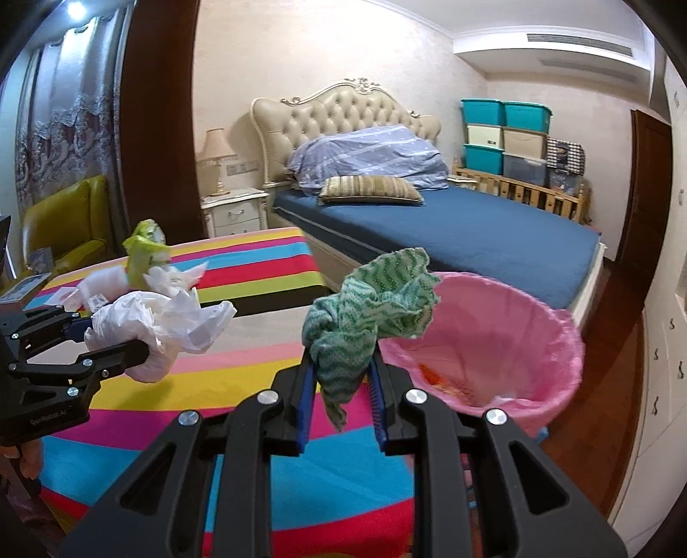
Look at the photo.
* **which nearer the spot at pixel (200, 341) or the spot at pixel (518, 213):** The spot at pixel (200, 341).
* **viewer distance to the spot at pixel (157, 296):** 0.154 meters.
* **camera range to the spot at pixel (506, 235):** 0.970 meters.
* **camera range to the spot at pixel (214, 366):** 0.226 meters.
* **the spot at pixel (491, 96) z-depth:** 2.900 meters.
* **the spot at pixel (335, 262) range from camera:** 1.316 meters.
